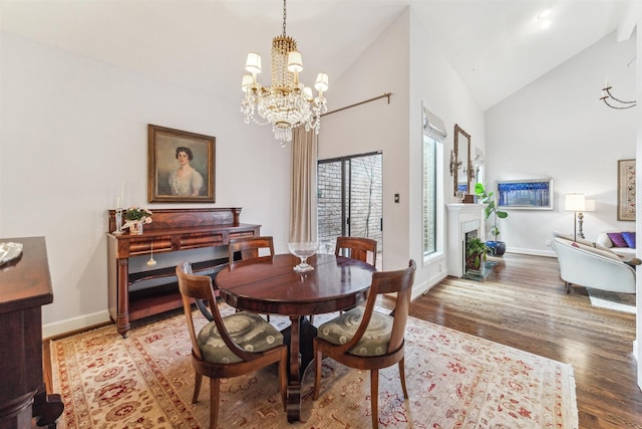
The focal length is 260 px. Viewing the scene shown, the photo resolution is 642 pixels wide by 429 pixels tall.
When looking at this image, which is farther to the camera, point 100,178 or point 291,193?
point 291,193

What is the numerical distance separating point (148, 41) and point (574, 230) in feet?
27.1

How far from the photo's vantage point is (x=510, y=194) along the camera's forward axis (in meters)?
6.71

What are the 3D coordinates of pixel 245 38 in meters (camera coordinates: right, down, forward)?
(-0.89, -2.06, 3.10)

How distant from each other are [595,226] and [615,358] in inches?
197

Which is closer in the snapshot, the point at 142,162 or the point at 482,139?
the point at 142,162

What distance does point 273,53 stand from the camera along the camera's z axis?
7.92 feet

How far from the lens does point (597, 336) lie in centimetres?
254

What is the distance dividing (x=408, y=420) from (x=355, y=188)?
3101 millimetres

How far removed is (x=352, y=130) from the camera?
13.0ft

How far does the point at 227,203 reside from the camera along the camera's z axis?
3.80 m

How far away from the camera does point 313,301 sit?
4.67 feet

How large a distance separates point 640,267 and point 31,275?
357 centimetres

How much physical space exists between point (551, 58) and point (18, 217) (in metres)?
8.82

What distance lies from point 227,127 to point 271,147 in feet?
2.66

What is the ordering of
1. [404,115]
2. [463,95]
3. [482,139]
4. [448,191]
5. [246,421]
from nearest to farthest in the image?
[246,421] → [404,115] → [448,191] → [463,95] → [482,139]

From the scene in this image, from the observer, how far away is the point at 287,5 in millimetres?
2865

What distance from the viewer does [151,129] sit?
3.04 m

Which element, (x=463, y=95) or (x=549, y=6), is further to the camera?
(x=463, y=95)

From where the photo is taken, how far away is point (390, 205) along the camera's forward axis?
3.57 meters

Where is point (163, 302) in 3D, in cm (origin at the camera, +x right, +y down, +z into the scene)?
(-166, 93, 278)

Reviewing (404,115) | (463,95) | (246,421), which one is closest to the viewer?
(246,421)

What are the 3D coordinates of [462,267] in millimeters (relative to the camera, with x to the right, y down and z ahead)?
(2397, 898, 4469)
